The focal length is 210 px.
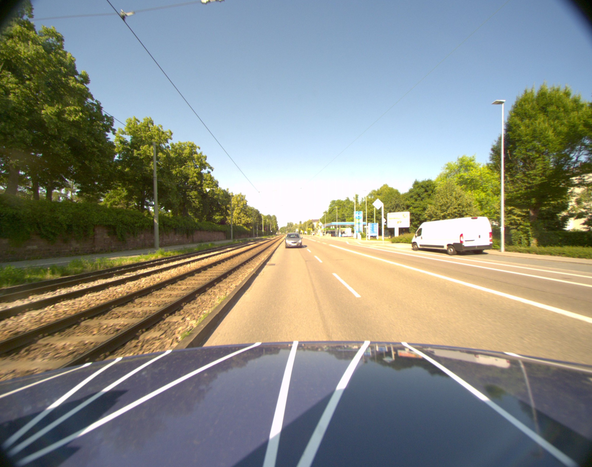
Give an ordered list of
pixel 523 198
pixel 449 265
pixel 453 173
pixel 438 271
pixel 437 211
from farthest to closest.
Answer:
pixel 453 173
pixel 437 211
pixel 523 198
pixel 449 265
pixel 438 271

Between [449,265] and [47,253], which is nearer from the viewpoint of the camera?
[449,265]

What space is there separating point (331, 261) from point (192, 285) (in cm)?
745

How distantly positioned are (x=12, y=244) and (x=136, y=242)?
304 inches

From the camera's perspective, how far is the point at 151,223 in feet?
64.9

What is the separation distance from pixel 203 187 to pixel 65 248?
23.9m

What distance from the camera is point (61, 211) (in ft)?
40.6

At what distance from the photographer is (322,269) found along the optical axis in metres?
9.54

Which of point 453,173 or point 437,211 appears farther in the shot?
point 453,173

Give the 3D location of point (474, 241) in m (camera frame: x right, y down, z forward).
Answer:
(11.36, 0.50, 13.44)

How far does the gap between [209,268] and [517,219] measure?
33901 millimetres

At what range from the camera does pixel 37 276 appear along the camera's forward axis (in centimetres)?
724

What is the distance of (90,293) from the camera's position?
18.9ft

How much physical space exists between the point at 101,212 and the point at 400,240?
31.0 meters

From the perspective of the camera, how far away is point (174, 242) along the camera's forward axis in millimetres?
24133

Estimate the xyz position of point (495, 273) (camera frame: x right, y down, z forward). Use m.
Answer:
(7.88, 1.60, 8.30)

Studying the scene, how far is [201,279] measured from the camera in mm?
8169

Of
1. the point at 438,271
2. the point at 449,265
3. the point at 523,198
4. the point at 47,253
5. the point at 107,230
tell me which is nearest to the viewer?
the point at 438,271

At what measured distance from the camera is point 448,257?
47.8 ft

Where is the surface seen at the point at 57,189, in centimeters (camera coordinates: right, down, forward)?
(-2384, -441, 2117)

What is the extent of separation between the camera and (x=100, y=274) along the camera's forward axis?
8494mm

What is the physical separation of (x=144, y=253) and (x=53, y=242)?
4.76 meters

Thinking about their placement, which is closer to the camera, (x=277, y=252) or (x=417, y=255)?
(x=417, y=255)
